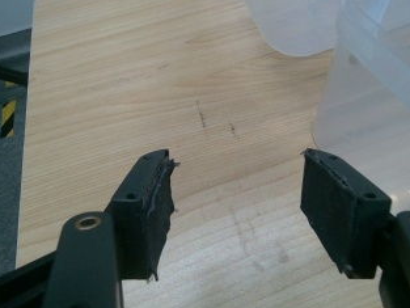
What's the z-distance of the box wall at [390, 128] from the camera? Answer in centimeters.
approx. 13.2 centimeters
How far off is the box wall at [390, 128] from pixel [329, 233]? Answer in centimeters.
approx. 7.6 centimeters
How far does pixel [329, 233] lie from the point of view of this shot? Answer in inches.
approx. 3.4 inches
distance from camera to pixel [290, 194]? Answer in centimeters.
approx. 19.1 centimeters
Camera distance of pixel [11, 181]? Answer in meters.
approx. 0.948 meters
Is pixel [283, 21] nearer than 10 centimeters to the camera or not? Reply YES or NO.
NO
